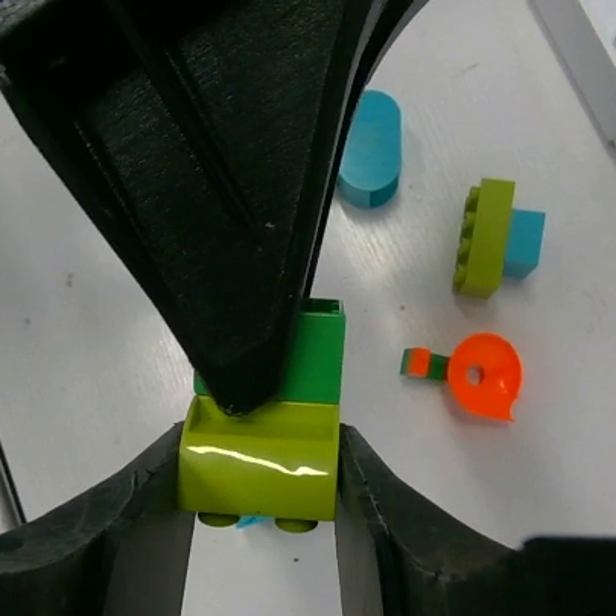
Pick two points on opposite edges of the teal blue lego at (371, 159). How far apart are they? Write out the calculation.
Real span: about 6.8 cm
Edges: (363, 208), (384, 93)
Span in pixels = sqrt((384 - 363)^2 + (208 - 93)^2) = 117 px
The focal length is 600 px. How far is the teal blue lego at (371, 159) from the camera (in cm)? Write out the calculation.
Depth = focal length * real span / span in pixels = 600 * 6.8 / 117 = 34.9 cm
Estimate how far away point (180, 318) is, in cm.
11.8
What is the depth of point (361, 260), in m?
0.381
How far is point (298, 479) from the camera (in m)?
0.121
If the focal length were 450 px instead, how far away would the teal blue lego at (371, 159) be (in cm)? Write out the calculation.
Depth = focal length * real span / span in pixels = 450 * 6.8 / 117 = 26.2 cm
